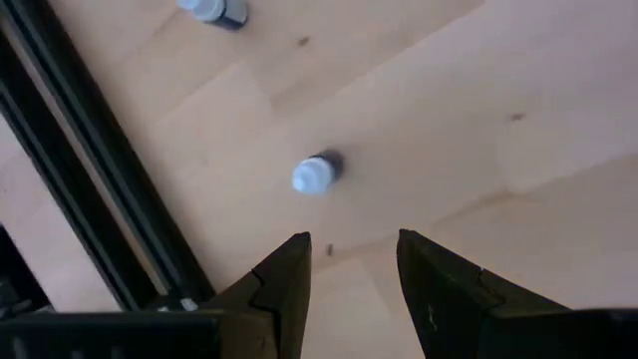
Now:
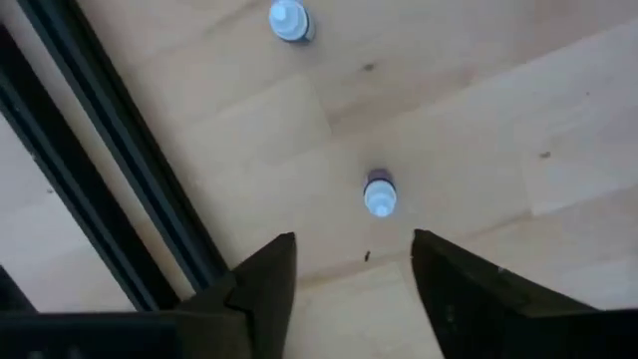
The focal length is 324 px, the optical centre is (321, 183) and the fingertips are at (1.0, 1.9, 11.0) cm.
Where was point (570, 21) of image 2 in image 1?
out of view
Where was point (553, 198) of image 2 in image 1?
[536, 170]
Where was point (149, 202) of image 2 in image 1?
[121, 203]
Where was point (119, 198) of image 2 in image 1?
[105, 202]
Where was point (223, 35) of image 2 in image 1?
[171, 32]
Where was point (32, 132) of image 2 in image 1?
[28, 135]
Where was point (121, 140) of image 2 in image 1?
[93, 140]
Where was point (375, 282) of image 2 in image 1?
[344, 280]
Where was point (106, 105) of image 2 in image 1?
[78, 109]
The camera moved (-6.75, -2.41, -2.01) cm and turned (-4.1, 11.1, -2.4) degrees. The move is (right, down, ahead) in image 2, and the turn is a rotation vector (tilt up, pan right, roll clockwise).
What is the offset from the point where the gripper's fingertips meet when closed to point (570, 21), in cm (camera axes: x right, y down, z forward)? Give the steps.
Same point in image 1: out of view, so can't triangulate
Depth by eye ≈ 16.6 cm
Right of the camera ≈ 12.9 cm
Down from the camera ≈ -8.4 cm
From the fingertips = (right, down, depth) − fingertips = (12.9, -8.4, 16.6) − (1.0, 1.9, 11.0) = (11.9, -10.3, 5.6) cm
Would closing now pinch that exact spot? no
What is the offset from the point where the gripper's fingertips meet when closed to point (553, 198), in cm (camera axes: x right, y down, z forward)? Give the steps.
Same point in image 1: (536, 170)
Lens distortion: small
With the camera's turn undone = (536, 170) rotated by (4.1, -11.1, 2.4) degrees = (456, 156)
Disparity in x = 456 − 553 = -97 px
Pixels from centre = 456 − 321 = 135 px
Depth = (focal length × move right − pixels from centre × move ahead) ÷ disparity = (324 × (-6.75) − 135 × (-2.01)) ÷ (-97) = (-2187 − (-271.35)) ÷ (-97) = -1915.65 ÷ (-97) = 19.7 cm
Right of the camera ≈ 14.3 cm
Down from the camera ≈ 1.0 cm
From the fingertips = (right, down, depth) − fingertips = (14.3, 1.0, 19.7) − (1.0, 1.9, 11.0) = (13.3, -0.9, 8.7) cm
Would closing now pinch that exact spot? no
